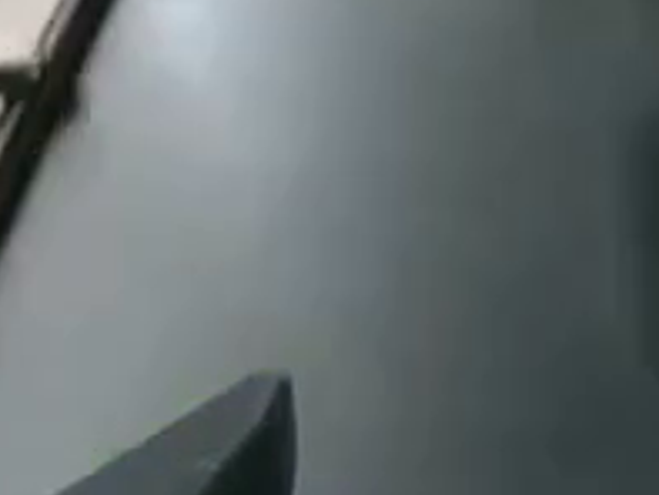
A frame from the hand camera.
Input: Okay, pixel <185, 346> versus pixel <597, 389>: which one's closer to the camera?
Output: Pixel <597, 389>
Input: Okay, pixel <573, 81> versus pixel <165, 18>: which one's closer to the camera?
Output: Pixel <573, 81>
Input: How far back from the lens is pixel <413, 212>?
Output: 17.8 in
